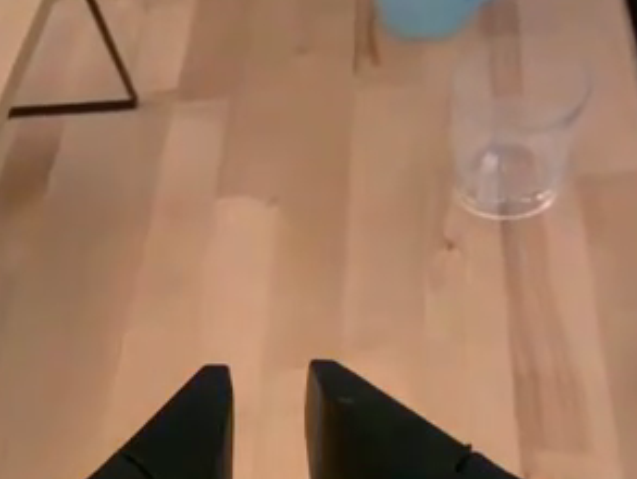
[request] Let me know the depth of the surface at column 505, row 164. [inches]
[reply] Close to 19.7 inches.
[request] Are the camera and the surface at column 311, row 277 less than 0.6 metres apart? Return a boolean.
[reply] True
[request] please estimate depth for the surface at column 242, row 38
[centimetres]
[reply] 60.9 centimetres, roughly.
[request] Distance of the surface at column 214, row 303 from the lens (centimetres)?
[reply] I'd say 46.2 centimetres.
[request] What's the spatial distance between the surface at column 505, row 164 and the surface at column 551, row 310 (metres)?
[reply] Around 0.111 metres.
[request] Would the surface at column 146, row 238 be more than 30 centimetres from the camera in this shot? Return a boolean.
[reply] True
